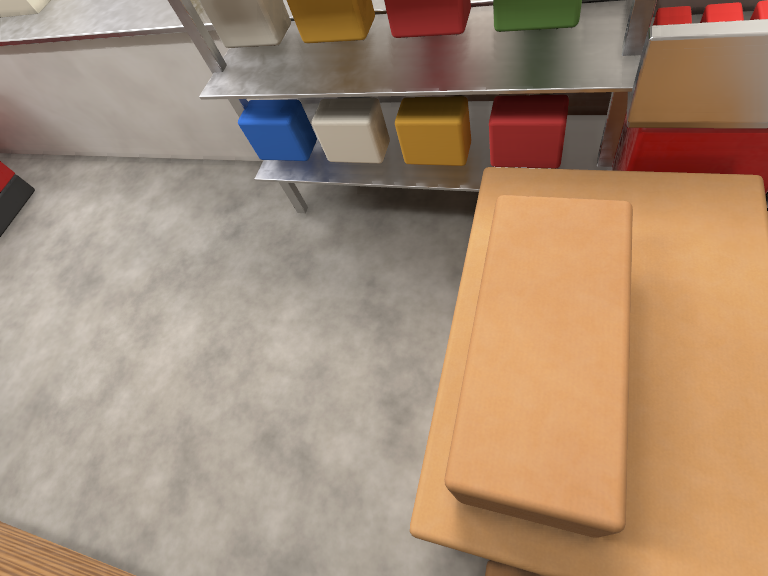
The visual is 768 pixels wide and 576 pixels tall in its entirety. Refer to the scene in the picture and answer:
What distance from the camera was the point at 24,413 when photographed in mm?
2539

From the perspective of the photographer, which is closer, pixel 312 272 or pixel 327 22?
pixel 327 22

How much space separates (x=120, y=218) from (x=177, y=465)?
182.9 cm

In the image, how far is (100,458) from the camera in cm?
229.8

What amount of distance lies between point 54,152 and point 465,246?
3411 millimetres

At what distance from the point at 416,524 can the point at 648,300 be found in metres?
0.855

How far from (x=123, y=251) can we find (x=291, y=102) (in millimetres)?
1664

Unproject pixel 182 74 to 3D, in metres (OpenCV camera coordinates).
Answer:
(-1.129, -1.196, 2.605)

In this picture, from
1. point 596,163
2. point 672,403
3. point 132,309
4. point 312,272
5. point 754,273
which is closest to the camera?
point 672,403

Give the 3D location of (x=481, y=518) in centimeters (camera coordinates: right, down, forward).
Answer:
(23.2, 54.9, 110.7)

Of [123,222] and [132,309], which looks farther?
[123,222]

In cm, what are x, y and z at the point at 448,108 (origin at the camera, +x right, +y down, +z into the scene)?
(25.6, -71.2, 184.4)

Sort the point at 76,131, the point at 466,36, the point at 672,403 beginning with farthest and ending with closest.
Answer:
the point at 76,131 > the point at 466,36 > the point at 672,403

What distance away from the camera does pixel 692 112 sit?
1.353 m

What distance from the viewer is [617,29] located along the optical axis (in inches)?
61.37

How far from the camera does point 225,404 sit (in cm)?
228.9

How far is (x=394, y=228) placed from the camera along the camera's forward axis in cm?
259.0

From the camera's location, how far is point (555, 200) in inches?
46.47

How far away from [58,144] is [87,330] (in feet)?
5.804

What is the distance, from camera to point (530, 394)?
37.77 inches

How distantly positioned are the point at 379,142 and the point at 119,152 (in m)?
2.437

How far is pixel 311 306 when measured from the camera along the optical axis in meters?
2.459

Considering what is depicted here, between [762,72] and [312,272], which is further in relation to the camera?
[312,272]
